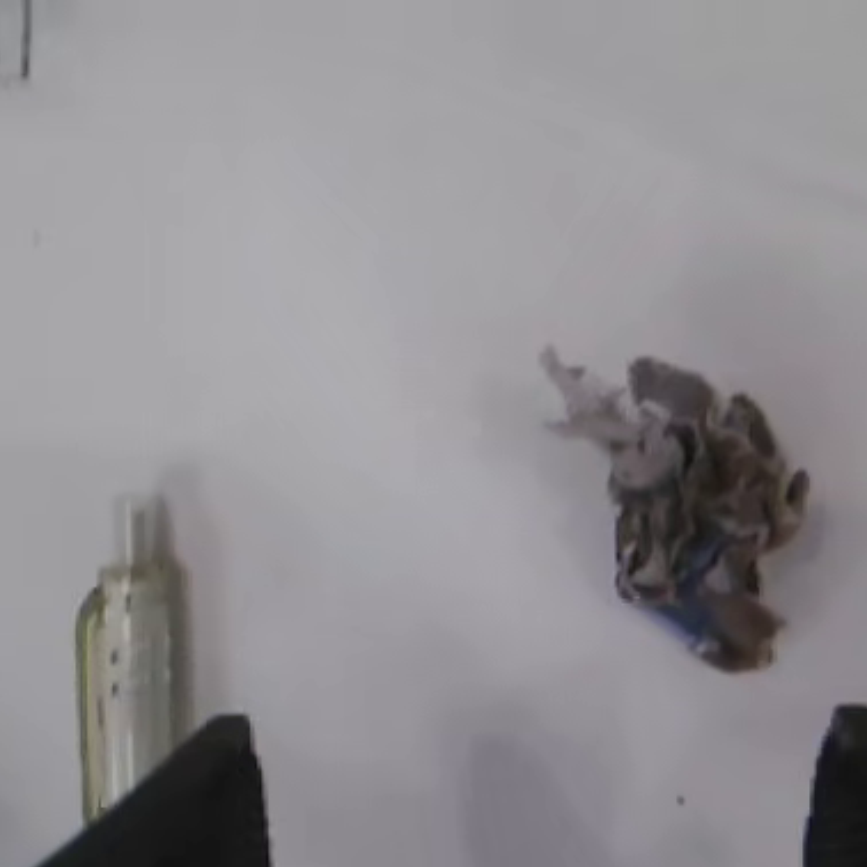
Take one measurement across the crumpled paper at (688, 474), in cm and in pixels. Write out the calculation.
Real size ≈ 5.0 cm
Edges: (643, 358), (763, 663)
Apparent size = √((763 - 643)² + (663 - 358)²) = 328 px
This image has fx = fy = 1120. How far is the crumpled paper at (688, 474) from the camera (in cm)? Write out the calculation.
Depth = focal length · real size / apparent size = 1120 · 5.0 / 328 = 17.1 cm
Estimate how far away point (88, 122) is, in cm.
18.2
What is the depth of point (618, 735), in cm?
17.9
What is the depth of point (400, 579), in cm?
18.1
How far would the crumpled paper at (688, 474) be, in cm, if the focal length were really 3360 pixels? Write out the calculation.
Depth = focal length · real size / apparent size = 3360 · 5.0 / 328 = 51.2 cm
